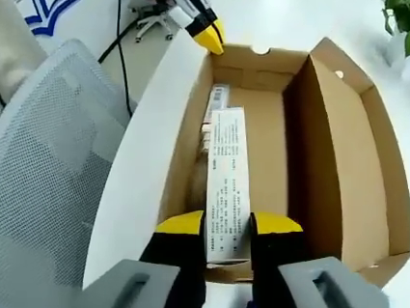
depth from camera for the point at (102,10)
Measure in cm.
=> 136.4 cm
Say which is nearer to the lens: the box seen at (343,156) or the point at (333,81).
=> the box seen at (343,156)
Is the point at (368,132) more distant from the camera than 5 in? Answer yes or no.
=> yes
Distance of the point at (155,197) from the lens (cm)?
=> 26.3 cm
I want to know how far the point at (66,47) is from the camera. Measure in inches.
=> 8.4 in
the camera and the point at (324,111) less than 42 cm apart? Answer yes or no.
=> yes
